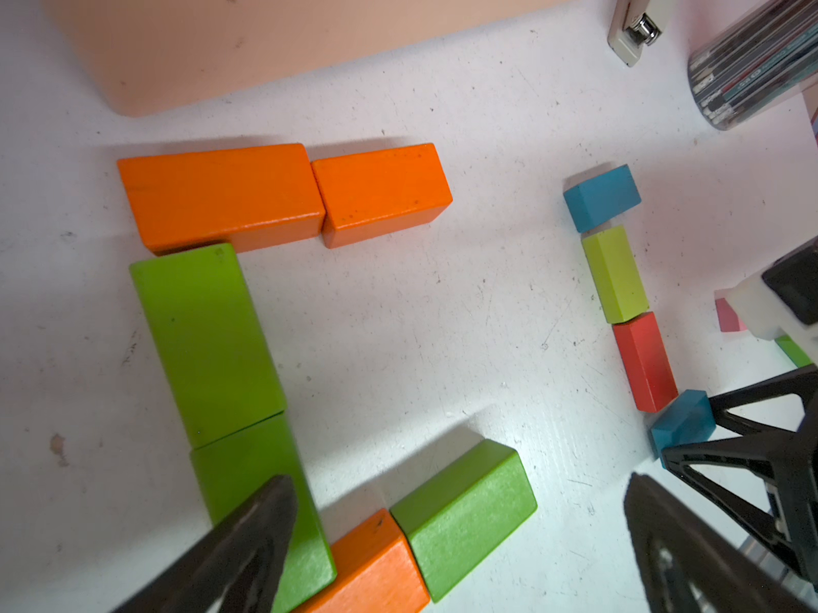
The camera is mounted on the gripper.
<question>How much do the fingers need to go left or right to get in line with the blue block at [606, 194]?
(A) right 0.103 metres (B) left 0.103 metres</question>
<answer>(A) right 0.103 metres</answer>
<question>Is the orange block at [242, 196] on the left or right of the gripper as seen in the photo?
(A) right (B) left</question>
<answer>(B) left</answer>
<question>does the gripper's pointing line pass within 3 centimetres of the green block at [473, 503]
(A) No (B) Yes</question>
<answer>(A) No</answer>
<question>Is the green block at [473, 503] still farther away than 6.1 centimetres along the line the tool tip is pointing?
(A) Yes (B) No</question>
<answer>(B) No</answer>
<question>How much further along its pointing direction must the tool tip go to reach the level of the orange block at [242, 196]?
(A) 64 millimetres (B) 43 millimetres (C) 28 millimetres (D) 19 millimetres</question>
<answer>(A) 64 millimetres</answer>
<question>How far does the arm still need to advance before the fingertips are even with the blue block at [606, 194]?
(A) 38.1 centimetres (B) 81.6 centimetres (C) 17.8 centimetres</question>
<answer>(C) 17.8 centimetres</answer>
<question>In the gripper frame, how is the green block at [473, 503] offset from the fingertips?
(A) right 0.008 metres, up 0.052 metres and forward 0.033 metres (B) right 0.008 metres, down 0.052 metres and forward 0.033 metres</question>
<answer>(B) right 0.008 metres, down 0.052 metres and forward 0.033 metres</answer>
